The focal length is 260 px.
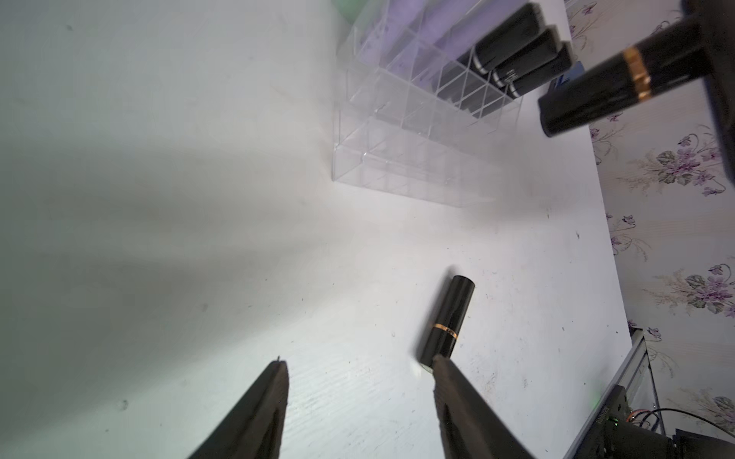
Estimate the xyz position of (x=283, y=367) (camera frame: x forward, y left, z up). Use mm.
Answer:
(90, 28, -46)

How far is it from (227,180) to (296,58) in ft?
0.31

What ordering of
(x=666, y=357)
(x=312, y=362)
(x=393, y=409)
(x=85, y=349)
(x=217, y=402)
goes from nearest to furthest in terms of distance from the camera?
(x=85, y=349)
(x=217, y=402)
(x=312, y=362)
(x=393, y=409)
(x=666, y=357)

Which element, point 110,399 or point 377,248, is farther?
point 377,248

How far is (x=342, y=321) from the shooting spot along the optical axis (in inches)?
6.80

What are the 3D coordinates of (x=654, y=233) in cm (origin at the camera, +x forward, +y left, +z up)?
(53.9, -61.1, -1.5)

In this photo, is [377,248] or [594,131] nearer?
[377,248]

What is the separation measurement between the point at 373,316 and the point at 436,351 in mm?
59

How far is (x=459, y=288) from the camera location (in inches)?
8.75

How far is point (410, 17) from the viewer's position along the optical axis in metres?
0.14

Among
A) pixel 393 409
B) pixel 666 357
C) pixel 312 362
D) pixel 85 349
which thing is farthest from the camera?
pixel 666 357

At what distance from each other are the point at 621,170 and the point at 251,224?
2.525 ft

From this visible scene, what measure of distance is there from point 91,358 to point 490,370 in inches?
11.50

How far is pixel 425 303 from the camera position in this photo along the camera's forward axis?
21.6 cm

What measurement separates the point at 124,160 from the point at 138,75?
41 millimetres

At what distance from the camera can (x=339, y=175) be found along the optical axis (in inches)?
7.22

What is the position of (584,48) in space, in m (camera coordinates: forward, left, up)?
(0.591, -0.510, 0.383)

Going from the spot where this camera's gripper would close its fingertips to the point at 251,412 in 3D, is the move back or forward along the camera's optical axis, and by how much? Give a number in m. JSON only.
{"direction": "back", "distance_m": 0.027}

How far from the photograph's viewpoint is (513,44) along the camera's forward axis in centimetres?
16.2

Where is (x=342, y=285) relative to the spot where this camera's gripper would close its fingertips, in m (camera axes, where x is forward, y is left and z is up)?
(0.080, 0.014, 0.013)

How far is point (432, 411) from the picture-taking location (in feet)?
0.68

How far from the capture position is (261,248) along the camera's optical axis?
14.9 cm

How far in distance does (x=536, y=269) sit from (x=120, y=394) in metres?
0.40

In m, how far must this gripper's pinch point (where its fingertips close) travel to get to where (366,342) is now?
0.09

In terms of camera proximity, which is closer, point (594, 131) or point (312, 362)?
point (312, 362)

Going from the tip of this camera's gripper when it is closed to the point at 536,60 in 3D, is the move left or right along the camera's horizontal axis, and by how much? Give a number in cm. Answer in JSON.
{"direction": "right", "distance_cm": 11.8}

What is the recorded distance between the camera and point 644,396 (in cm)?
51.3
